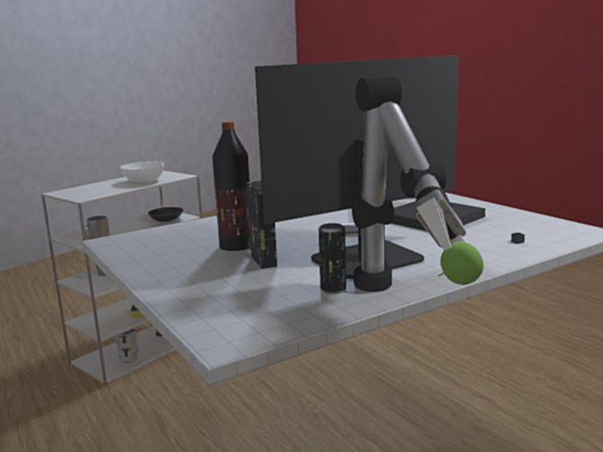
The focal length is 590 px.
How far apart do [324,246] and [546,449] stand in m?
1.251

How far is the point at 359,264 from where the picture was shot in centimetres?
130.8

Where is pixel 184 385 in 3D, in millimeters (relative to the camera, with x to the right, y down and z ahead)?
(-466, 634, 2347)

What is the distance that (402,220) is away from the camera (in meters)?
1.611

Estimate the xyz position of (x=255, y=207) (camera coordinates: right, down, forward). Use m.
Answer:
(-0.102, -0.041, 1.310)

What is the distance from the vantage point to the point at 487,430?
2.012 meters

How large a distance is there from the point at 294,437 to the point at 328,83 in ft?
4.224

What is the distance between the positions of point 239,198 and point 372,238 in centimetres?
40.3

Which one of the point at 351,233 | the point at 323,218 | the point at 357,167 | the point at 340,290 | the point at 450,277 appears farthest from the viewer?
the point at 323,218

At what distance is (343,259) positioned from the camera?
1.163 meters

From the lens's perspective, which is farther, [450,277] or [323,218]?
[323,218]

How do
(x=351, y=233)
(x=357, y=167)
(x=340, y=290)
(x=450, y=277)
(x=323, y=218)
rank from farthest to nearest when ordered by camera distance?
(x=323, y=218) → (x=351, y=233) → (x=357, y=167) → (x=340, y=290) → (x=450, y=277)

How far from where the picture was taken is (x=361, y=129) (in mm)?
1269

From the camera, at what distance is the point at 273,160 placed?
118.4cm

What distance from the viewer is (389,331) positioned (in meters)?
2.740

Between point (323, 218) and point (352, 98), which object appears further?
point (323, 218)

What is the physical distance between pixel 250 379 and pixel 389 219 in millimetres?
1419

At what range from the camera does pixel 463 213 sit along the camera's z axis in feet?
5.279

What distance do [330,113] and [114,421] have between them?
1497 mm

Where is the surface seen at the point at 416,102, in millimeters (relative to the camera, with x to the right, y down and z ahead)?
(257, -275, 1324)

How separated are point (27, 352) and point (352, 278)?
2002mm

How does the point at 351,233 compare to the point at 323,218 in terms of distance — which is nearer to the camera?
the point at 351,233

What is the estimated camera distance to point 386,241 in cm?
145.5
